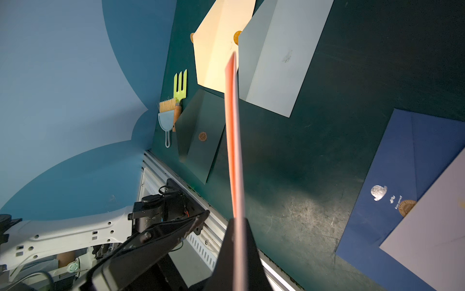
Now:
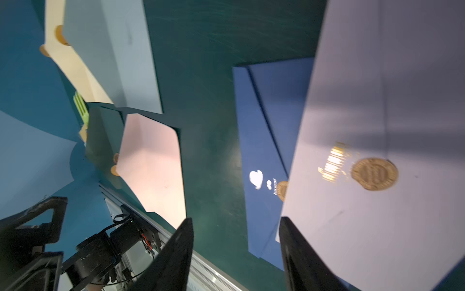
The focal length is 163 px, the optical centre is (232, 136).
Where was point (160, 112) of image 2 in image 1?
[287, 115]
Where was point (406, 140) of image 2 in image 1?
out of view
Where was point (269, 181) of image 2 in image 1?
[393, 196]
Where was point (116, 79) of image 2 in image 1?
[250, 79]
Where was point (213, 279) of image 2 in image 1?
hidden
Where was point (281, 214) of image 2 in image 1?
[396, 226]
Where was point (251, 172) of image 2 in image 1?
[376, 186]
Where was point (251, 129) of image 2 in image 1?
[392, 153]
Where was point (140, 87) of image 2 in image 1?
[275, 92]
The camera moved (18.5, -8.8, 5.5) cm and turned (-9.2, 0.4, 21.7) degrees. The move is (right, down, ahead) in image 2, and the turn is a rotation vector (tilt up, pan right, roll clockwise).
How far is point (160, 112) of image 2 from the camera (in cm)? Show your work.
Match in image 1: (287, 115)
Lens distortion: small
Without the rotation = (287, 115) rotated by (9.2, -0.4, -21.7) degrees = (271, 68)
Disparity in x = 271 - 160 = 111 px
Pixels from centre = 271 - 232 = 39 px
Depth = (focal length · move right - pixels from centre · move ahead) / disparity = (163 · 18.5 - 39 · 5.5) / 111 = (3015.5 - 214.5) / 111 = 2801 / 111 = 25.2 cm
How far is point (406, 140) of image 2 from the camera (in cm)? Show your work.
Match in image 1: out of view, so can't triangulate
Depth by eye ≈ 10.3 cm
